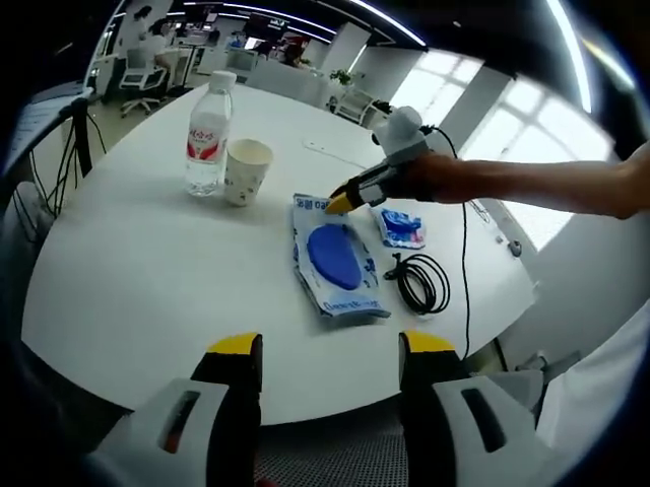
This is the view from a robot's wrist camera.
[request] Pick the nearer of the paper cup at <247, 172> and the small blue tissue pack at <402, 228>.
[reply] The paper cup.
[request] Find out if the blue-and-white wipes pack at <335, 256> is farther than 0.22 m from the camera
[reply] Yep.
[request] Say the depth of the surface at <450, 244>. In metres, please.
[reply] Somewhere near 0.574 m.
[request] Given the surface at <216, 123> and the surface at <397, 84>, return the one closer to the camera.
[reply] The surface at <216, 123>, I think.
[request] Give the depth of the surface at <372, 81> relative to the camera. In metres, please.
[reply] Approximately 4.290 m.
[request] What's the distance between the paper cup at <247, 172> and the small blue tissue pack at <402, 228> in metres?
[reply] Best guess: 0.326 m.
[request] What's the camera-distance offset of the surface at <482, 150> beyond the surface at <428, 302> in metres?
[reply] 1.808 m farther.
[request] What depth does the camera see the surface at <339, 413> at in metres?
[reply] 0.170 m from the camera.
